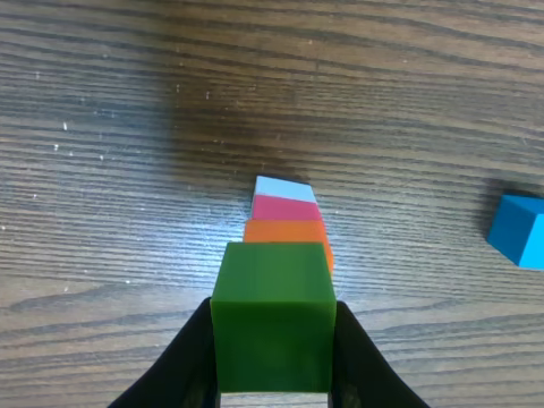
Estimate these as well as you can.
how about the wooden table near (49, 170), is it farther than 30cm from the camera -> No.
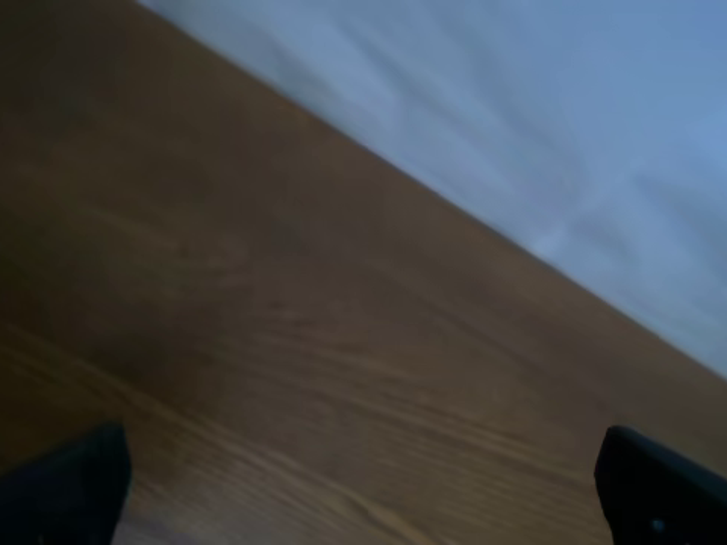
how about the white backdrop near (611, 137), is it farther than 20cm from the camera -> Yes.
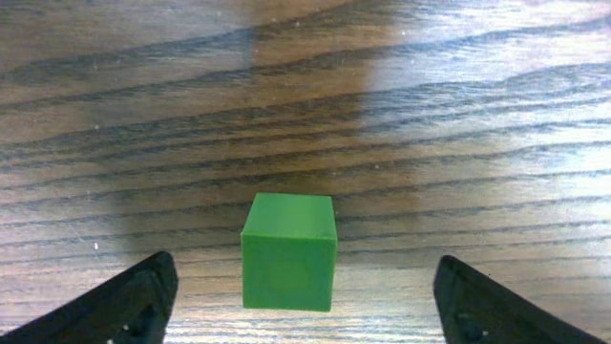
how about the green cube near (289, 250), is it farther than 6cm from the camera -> Yes.
